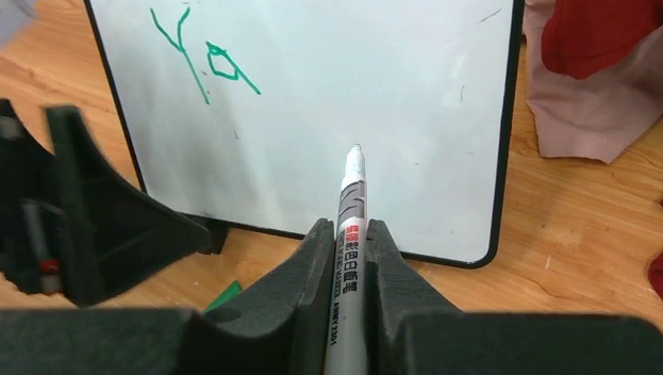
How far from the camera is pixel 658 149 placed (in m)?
0.343

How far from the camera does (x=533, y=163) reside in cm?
36.6

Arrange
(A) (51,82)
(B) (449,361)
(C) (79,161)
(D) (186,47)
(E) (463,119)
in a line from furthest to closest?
(A) (51,82) → (D) (186,47) → (E) (463,119) → (C) (79,161) → (B) (449,361)

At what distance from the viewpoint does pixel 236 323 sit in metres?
0.070

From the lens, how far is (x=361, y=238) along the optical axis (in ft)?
0.435

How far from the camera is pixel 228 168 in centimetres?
36.0

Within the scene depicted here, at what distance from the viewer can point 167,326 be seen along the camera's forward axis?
0.117ft

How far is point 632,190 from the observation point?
335mm

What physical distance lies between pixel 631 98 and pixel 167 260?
36.8cm

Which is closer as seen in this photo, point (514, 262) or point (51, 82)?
point (514, 262)

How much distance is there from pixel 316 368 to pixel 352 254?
40 millimetres

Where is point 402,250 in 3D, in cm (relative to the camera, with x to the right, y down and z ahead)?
(5.3, 4.6, 33.2)

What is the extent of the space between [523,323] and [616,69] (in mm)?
413

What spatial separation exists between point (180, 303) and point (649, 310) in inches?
14.08

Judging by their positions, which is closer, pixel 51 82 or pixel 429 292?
pixel 429 292

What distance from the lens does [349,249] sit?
0.415 feet

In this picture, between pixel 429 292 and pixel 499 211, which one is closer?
pixel 429 292

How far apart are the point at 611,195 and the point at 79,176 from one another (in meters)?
0.356

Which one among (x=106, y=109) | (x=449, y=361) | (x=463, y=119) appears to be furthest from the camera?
(x=106, y=109)

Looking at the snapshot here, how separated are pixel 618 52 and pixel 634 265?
0.512 feet

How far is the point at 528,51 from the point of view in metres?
0.367

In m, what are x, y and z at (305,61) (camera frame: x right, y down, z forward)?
(-0.015, -0.080, 0.289)

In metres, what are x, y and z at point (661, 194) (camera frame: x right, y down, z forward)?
(0.253, 0.006, 0.327)
